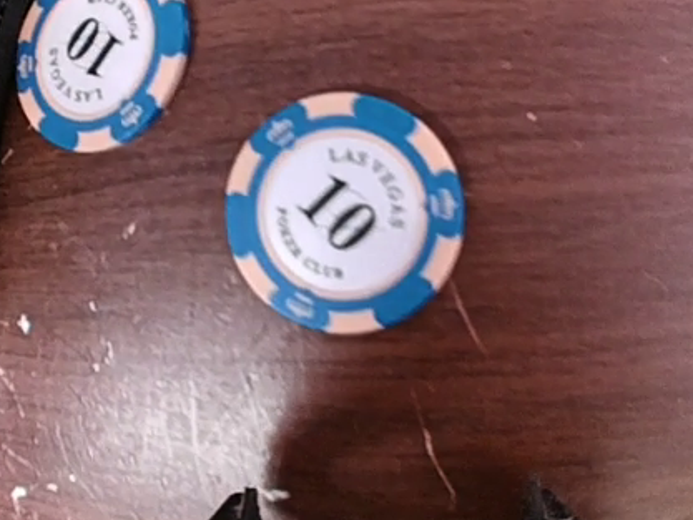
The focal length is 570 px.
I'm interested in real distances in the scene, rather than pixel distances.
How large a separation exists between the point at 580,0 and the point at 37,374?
13.1 centimetres

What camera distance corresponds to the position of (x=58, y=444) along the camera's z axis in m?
0.11

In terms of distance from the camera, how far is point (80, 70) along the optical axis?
0.10m

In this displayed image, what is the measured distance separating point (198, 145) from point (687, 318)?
9.3 cm

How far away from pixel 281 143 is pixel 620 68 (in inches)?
2.35

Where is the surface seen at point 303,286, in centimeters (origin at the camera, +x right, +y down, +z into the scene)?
(-0.7, 0.4, 9.5)

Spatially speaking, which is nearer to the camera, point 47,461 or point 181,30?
point 181,30

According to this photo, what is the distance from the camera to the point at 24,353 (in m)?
0.11

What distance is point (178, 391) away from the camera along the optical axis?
10.4cm

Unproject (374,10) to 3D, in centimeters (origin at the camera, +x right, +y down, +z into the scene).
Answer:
(0.4, -4.2, 8.9)

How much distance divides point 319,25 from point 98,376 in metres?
0.08

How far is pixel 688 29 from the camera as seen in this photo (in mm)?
81

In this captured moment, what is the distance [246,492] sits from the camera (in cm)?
9.3

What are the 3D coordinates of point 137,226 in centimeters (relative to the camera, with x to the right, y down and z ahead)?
(-3.9, -0.6, 10.1)

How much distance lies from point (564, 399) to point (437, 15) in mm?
71

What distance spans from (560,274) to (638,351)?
21mm

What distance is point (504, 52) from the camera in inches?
3.43

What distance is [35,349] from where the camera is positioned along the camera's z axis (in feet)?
0.36

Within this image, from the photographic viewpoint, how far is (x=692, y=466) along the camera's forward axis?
91mm
